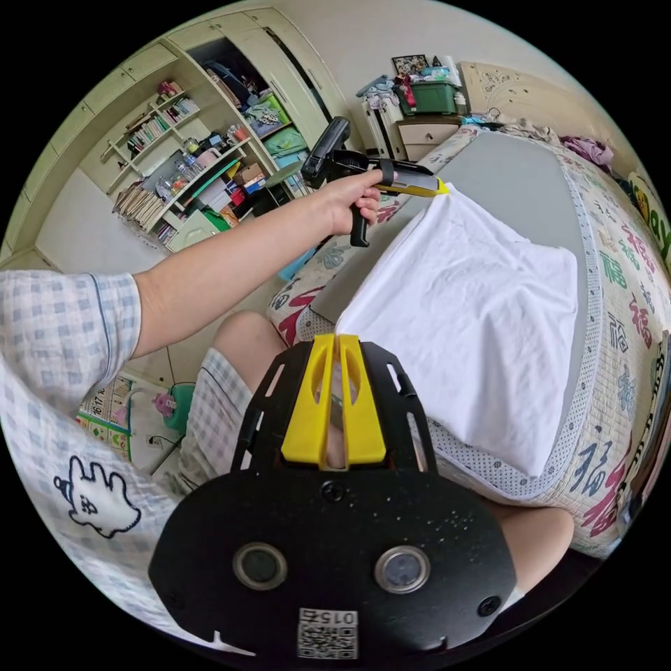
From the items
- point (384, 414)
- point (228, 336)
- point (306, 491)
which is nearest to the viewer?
point (306, 491)

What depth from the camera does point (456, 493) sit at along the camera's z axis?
42mm

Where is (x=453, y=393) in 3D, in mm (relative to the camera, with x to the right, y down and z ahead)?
(142, 61, 217)

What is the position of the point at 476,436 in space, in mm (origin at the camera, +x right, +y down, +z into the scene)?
(167, 113, 191)

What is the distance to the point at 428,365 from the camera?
0.24 metres

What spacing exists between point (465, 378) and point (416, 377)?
65 millimetres

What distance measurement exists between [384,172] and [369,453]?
32.1 cm

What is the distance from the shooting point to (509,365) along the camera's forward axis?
0.642 feet

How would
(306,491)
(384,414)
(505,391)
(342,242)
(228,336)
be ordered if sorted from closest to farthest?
1. (306,491)
2. (384,414)
3. (505,391)
4. (228,336)
5. (342,242)

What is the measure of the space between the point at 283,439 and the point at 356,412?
0.03 m

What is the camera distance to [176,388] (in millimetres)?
1038

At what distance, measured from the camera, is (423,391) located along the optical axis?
22.9cm

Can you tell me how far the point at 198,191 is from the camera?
1.23 m

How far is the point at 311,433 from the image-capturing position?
0.07 metres

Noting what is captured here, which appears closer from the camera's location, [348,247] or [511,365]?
[511,365]

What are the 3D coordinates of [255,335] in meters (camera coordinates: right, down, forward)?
(-0.170, -0.017, 0.382)

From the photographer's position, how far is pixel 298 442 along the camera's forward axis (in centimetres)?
6.4

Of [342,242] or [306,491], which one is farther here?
[342,242]

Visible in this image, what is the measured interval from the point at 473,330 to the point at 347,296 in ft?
0.74

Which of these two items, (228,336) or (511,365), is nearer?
(511,365)

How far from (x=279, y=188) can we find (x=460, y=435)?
237.1 centimetres

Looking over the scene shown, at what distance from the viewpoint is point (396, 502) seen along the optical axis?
42mm

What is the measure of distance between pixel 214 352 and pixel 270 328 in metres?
0.13
